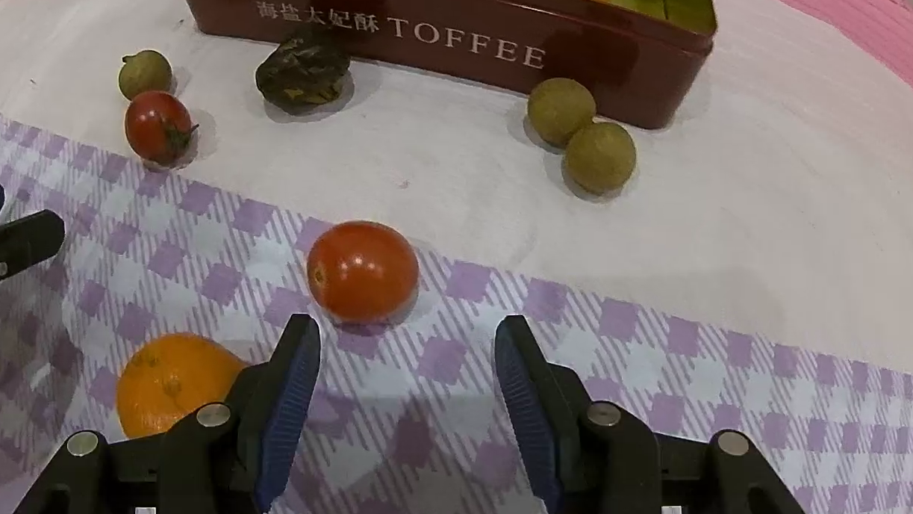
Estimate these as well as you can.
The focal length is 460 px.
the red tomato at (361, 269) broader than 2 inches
no
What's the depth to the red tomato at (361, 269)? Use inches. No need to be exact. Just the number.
5
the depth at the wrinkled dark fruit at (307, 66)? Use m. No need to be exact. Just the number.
0.16
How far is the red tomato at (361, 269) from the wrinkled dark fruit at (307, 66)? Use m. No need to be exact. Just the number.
0.08
